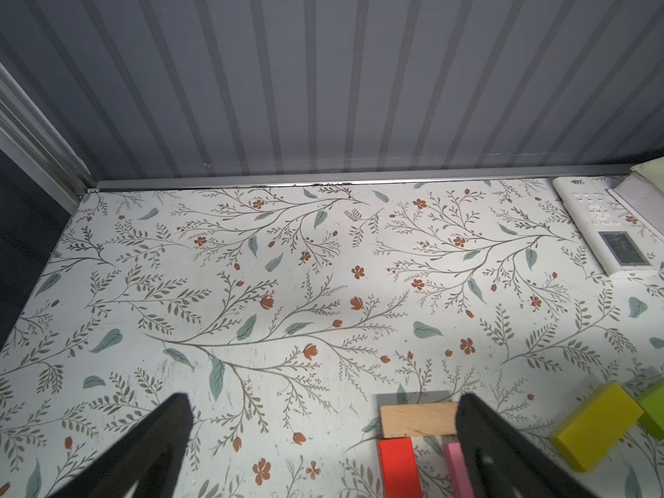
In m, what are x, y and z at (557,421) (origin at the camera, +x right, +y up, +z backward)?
(0.217, -0.156, -0.278)

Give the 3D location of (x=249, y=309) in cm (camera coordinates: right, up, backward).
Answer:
(-9.7, -6.6, -32.3)

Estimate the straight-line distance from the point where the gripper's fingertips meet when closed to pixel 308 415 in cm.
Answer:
20.3

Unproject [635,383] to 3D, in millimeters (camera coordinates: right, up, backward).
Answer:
(311, -129, -300)

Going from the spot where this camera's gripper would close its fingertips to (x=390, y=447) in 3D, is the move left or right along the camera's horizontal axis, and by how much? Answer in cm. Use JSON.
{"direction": "right", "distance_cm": 5.4}

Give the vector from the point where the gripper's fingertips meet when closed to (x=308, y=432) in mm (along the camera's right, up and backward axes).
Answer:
(-19, -112, -168)

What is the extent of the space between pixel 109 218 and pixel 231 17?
29.5cm

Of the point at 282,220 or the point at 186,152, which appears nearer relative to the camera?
the point at 282,220

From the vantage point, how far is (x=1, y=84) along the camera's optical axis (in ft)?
1.03

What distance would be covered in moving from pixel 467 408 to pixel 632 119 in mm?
590

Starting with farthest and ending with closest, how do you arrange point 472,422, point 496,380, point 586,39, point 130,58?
point 586,39 > point 130,58 > point 496,380 > point 472,422

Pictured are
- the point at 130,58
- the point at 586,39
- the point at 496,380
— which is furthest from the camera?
the point at 586,39

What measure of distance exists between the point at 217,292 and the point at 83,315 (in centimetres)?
15.0

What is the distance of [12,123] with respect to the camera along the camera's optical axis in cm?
33.7

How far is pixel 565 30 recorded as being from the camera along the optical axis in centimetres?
33.7

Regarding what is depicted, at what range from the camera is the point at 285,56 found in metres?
0.33

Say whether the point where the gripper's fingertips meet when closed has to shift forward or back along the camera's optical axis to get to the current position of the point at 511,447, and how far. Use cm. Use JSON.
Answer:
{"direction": "back", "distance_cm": 2.4}

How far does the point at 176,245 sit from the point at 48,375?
0.17m

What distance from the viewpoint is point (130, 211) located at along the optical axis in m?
0.39

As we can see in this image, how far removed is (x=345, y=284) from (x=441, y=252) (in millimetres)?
138

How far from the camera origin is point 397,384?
289 millimetres

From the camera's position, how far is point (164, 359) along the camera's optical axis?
0.950 ft

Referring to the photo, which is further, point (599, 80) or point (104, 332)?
point (599, 80)

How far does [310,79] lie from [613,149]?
520 mm

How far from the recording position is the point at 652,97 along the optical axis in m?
0.41

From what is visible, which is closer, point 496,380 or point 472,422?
point 472,422

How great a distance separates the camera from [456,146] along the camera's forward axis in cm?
45.8
